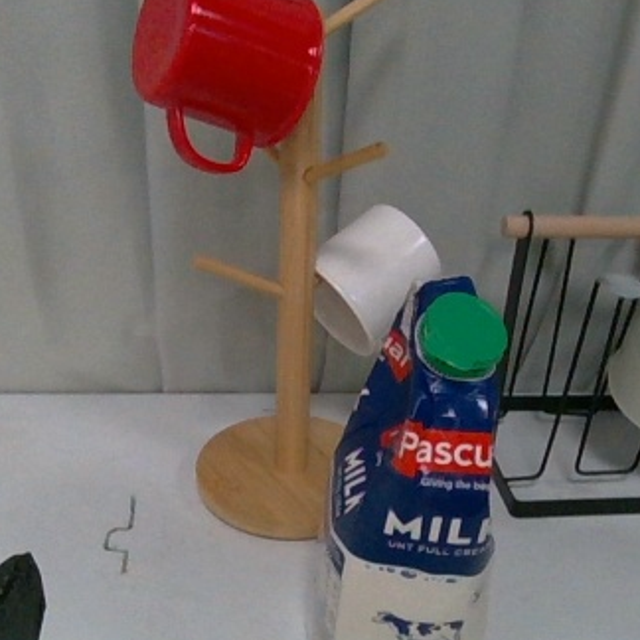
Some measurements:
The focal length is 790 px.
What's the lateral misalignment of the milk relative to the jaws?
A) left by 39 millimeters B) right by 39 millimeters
B
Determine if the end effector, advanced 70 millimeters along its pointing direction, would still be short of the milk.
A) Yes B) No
A
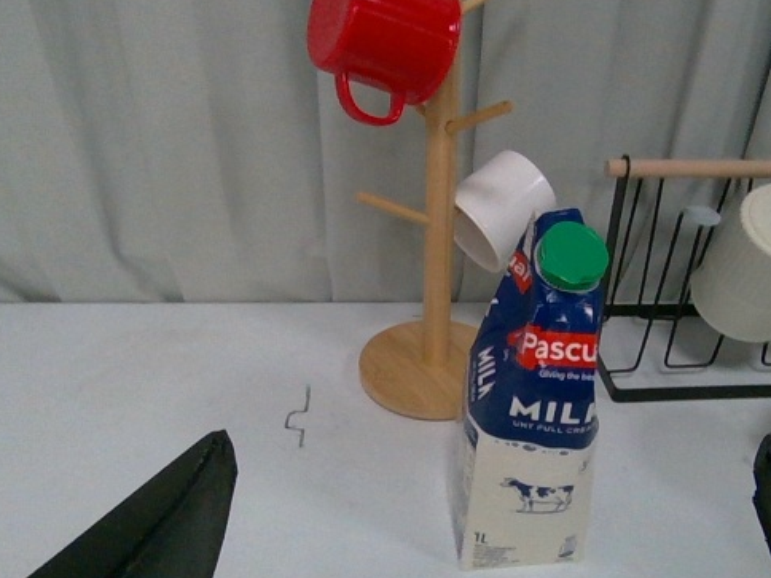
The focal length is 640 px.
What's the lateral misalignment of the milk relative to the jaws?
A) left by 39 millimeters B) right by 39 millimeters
B
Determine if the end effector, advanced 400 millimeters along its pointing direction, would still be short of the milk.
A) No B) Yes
A
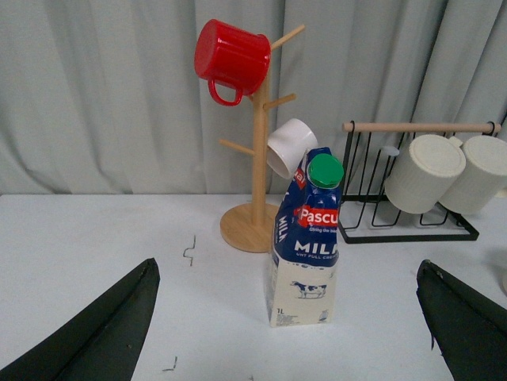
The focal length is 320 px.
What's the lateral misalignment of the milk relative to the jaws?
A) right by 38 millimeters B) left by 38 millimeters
A
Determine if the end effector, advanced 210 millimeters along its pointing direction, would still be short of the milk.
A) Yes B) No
B
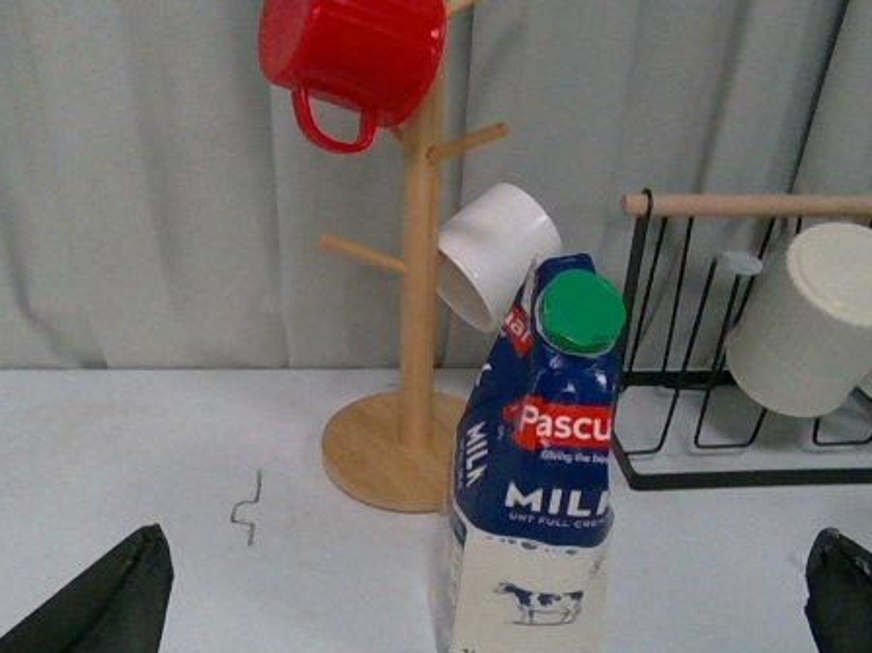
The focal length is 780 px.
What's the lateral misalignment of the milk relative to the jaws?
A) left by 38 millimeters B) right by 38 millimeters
B
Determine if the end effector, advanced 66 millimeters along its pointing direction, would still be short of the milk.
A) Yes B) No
A
